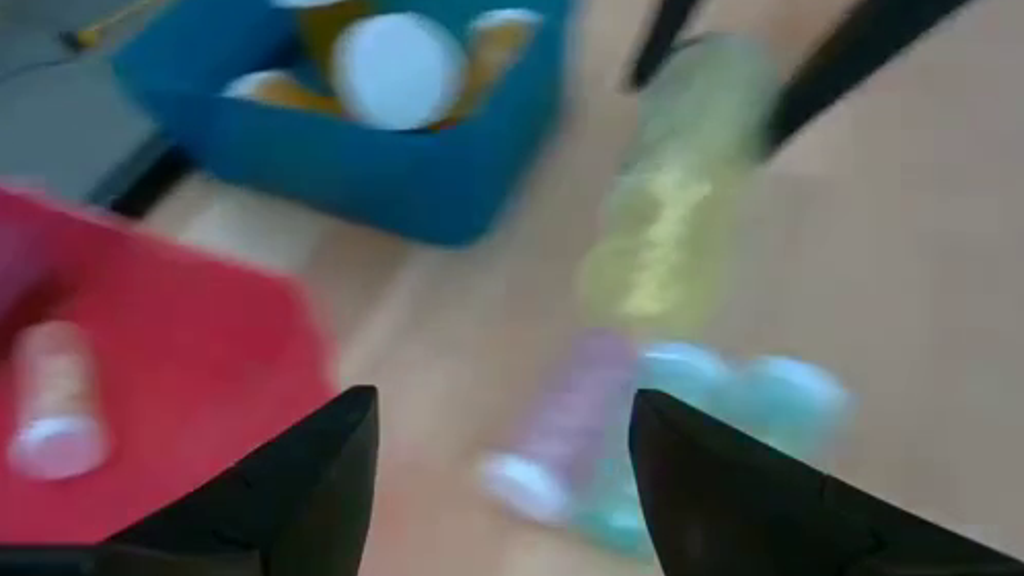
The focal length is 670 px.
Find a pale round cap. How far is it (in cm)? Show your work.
Location: (401, 62)
Edge pixels: (334, 70), (463, 70)
Apparent size = 463 - 334 = 129 px
Real size ≈ 5.4 cm
Distance from the camera = focal length * real size / apparent size = 670 * 5.4 / 129 = 28.0 cm
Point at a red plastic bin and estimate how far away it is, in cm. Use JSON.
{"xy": [208, 344], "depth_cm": 27.8}
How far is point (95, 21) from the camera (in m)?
2.443
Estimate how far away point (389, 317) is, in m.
0.271
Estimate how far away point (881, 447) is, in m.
0.204
